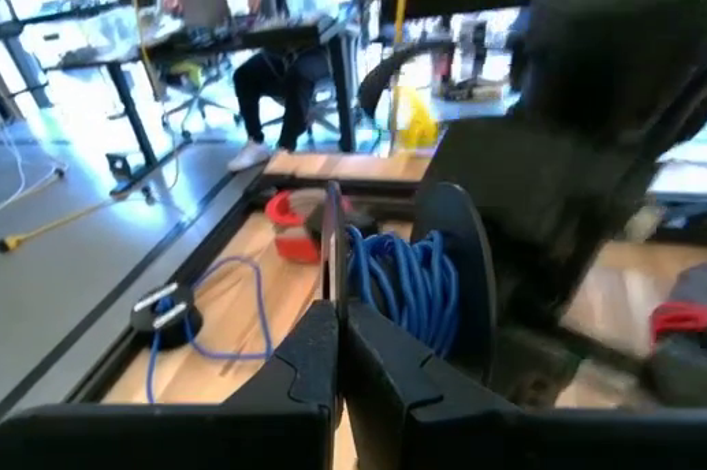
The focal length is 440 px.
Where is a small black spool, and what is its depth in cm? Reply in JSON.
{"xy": [149, 321], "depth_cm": 44.9}
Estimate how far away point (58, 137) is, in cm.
426.3
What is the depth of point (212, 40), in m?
2.054
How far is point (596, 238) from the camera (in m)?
0.158
